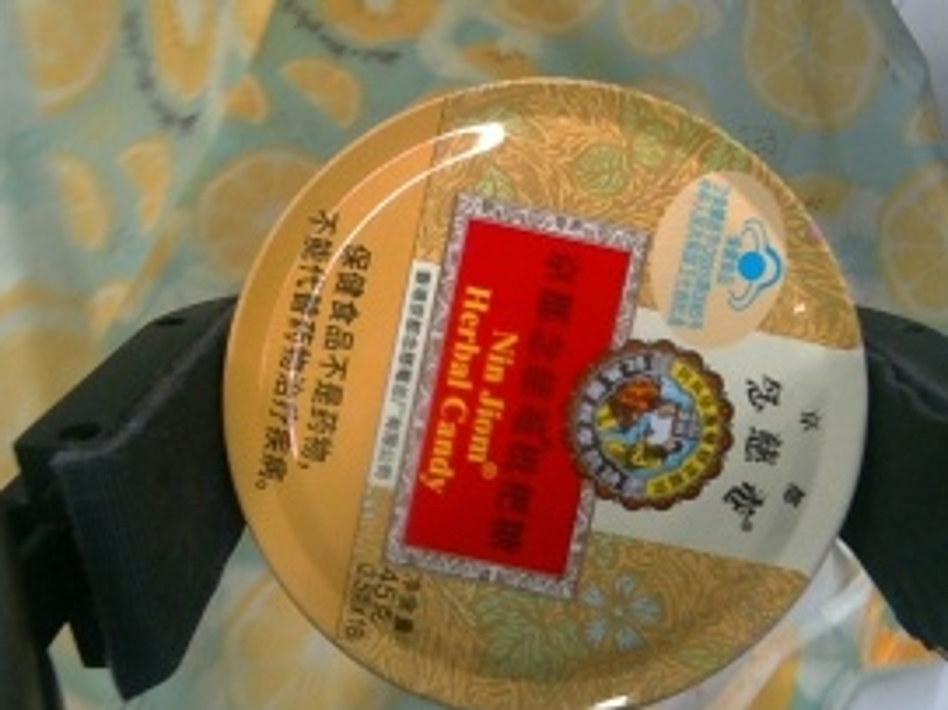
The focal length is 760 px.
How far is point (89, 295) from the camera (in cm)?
22.6
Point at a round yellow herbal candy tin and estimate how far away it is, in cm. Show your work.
Position in the image: (547, 365)
Endpoints: (225, 400), (865, 400)
Size in pixels = 865 - 225 = 640 px
Actual size ≈ 6.3 cm
Distance from the camera = focal length * actual size / size in pixels = 760 * 6.3 / 640 = 7.5 cm
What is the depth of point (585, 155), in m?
0.074
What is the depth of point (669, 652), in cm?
7.5
